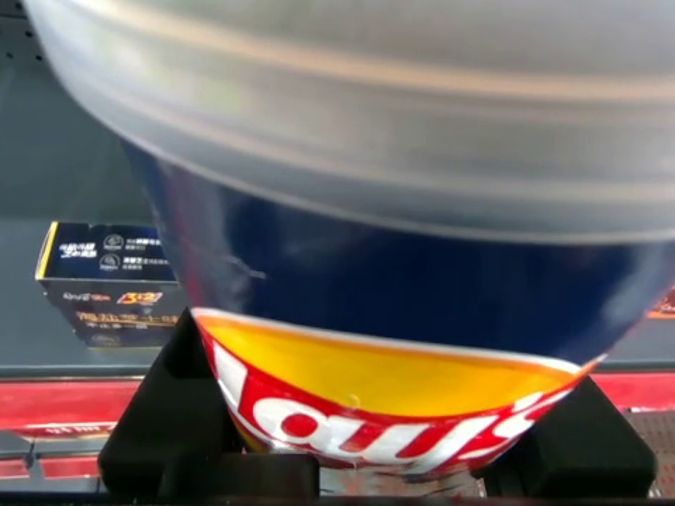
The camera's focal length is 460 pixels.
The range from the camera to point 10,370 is 0.286 m.
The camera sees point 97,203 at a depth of 0.360 m.
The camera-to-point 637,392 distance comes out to 0.412 m.
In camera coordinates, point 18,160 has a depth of 0.361 m.
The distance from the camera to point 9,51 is 0.354 m.
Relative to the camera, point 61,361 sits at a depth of 0.293 m.
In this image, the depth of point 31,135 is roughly 0.375 m.
